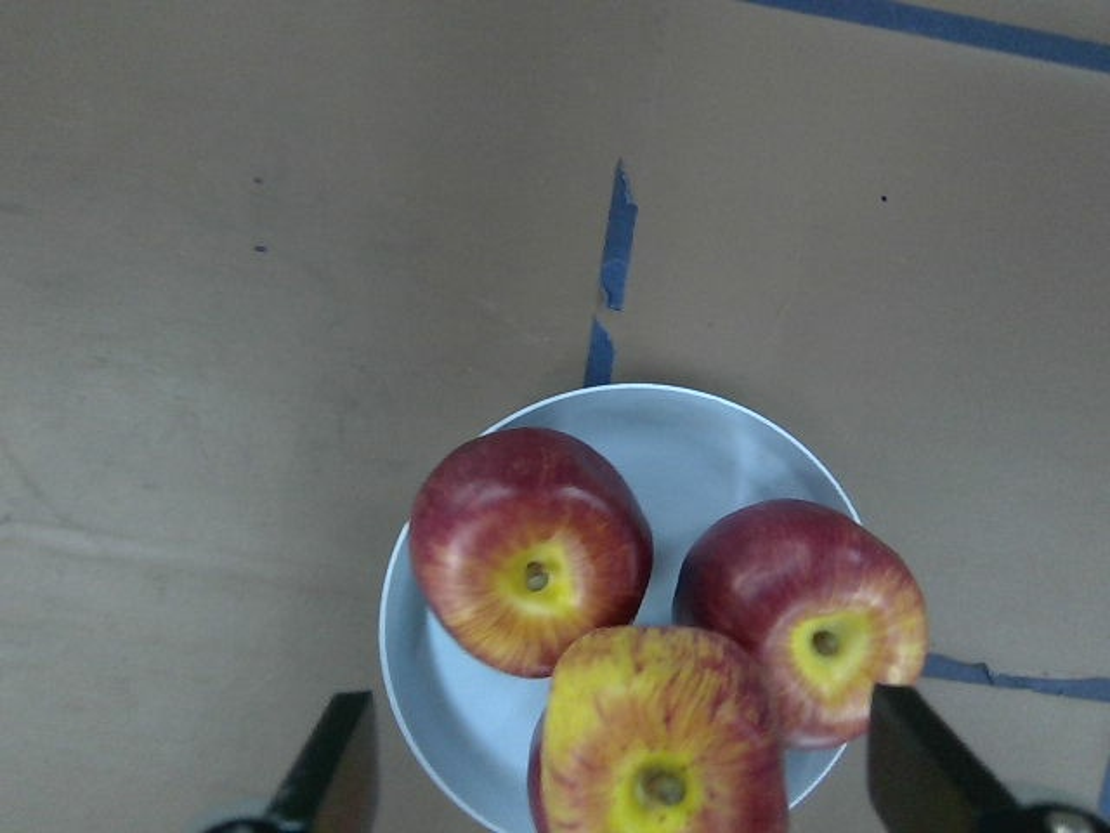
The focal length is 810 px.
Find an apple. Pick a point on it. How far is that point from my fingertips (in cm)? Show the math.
Where the fingertips would meet: pixel (617, 707), depth ≈ 16.0 cm
Apple: pixel (529, 533), depth ≈ 23.2 cm
Ahead = object depth - fingertip depth = 23.2 - 16.0 = 7.2 cm
Right of the fingertips ≈ -2.0 cm
Down from the fingertips ≈ -2.4 cm
Distance = sqrt(ahead^2 + right^2 + down^2) = sqrt(7.2^2 + (-2.0)^2 + (-2.4)^2) = 7.8 cm
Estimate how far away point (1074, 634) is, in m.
0.320
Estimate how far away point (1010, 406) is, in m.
0.309
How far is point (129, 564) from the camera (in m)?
0.303
